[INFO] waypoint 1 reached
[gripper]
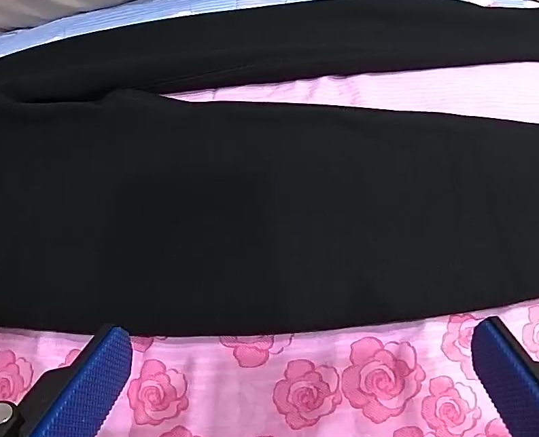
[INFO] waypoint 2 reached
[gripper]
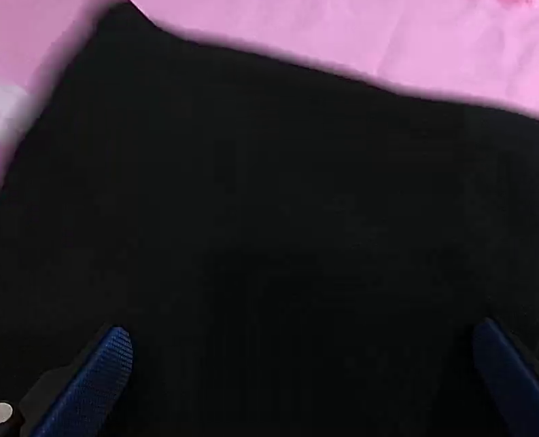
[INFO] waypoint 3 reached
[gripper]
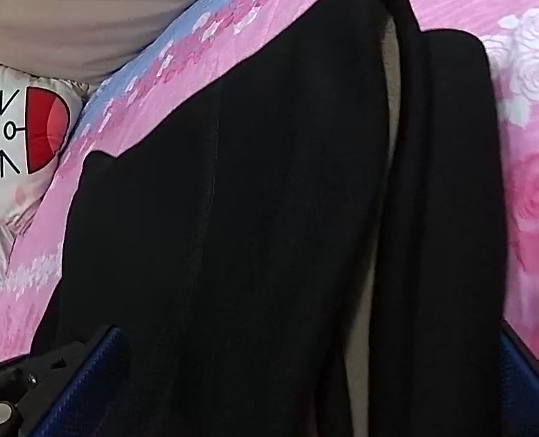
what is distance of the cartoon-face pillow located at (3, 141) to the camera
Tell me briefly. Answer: Close to 30.0 inches.
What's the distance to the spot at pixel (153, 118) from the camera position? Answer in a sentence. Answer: The camera is 17.4 inches from the spot at pixel (153, 118).
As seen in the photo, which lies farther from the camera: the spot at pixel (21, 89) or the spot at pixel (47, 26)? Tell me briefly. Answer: The spot at pixel (21, 89), by depth.
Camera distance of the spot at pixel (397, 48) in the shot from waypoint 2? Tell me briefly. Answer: Estimated at 9.0 inches.
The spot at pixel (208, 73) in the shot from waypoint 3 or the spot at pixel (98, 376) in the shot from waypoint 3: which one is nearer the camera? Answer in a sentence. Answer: The spot at pixel (98, 376) in the shot from waypoint 3 is nearer.
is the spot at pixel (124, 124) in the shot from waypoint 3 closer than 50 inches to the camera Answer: yep
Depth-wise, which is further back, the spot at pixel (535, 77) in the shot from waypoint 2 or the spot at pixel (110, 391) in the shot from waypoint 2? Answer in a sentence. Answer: The spot at pixel (535, 77) in the shot from waypoint 2, it's more distant.
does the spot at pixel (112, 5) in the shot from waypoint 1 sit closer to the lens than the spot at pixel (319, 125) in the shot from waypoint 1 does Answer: nope
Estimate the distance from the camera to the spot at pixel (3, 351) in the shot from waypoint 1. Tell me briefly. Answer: Roughly 7.5 inches from the viewpoint.
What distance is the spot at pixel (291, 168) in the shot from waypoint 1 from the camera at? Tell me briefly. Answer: Estimated at 10.0 inches.
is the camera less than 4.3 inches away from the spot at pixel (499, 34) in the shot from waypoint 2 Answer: nope
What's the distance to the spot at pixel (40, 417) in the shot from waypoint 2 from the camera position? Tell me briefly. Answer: Close to 2.7 inches.
